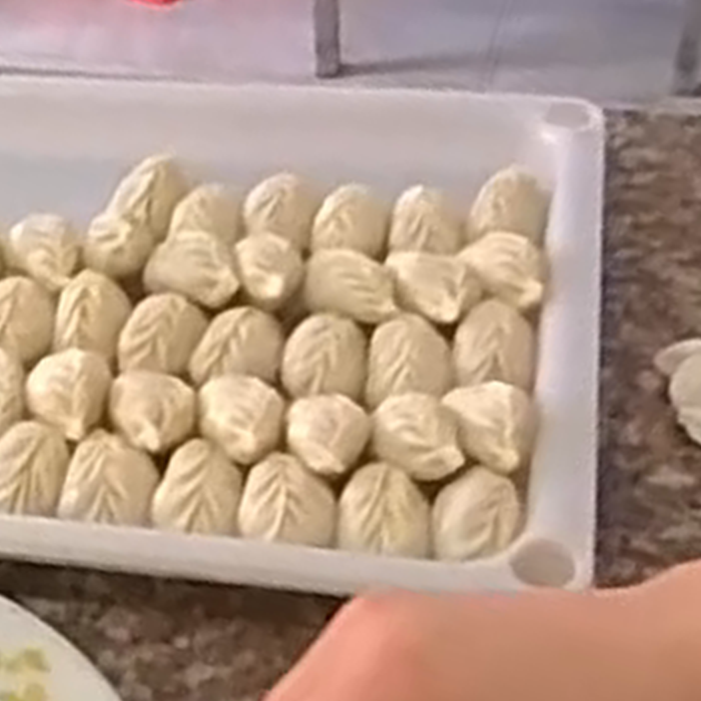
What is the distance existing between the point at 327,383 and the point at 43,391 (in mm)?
97

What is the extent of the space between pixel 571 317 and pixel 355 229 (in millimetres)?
93

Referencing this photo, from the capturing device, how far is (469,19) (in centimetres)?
224.4

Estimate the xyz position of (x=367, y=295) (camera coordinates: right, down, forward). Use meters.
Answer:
(0.006, -0.019, 0.557)

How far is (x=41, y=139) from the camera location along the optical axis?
2.229ft

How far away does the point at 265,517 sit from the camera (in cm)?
47.9

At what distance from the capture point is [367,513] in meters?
0.48

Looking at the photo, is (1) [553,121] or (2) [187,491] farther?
(1) [553,121]

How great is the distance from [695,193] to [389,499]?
0.819 feet

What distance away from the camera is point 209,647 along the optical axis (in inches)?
19.55

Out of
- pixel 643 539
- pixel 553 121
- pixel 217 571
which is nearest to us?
pixel 217 571

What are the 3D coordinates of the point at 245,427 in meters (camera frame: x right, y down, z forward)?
(-0.034, 0.025, 0.502)

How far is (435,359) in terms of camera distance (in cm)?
54.0

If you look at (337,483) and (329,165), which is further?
(329,165)

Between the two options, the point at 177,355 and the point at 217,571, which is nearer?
the point at 217,571

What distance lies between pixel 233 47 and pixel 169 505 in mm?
1805

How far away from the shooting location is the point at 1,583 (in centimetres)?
49.8

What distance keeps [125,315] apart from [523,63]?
1.63 m

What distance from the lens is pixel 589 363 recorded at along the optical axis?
531 millimetres

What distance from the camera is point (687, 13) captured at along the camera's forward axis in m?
2.20

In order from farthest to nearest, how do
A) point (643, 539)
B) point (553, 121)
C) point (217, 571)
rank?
1. point (553, 121)
2. point (643, 539)
3. point (217, 571)

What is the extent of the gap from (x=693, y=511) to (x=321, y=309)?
0.475 ft

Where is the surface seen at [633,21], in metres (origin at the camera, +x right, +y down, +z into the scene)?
(0.386, -0.452, 2.197)
